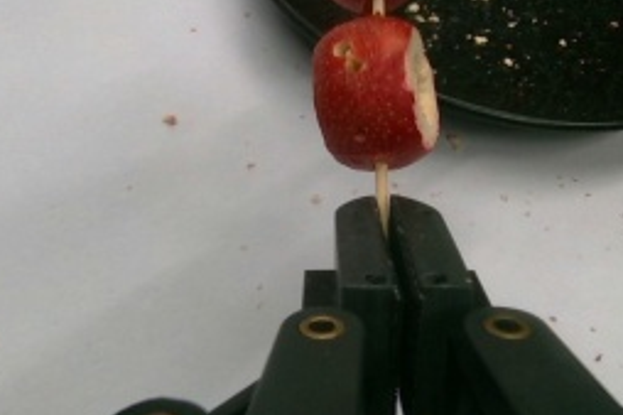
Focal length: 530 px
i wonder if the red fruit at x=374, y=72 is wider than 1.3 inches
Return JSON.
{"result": false}
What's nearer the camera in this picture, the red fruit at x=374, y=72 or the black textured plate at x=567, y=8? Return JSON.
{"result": "red fruit"}
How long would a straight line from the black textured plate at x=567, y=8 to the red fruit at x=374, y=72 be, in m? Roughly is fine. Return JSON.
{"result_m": 0.19}
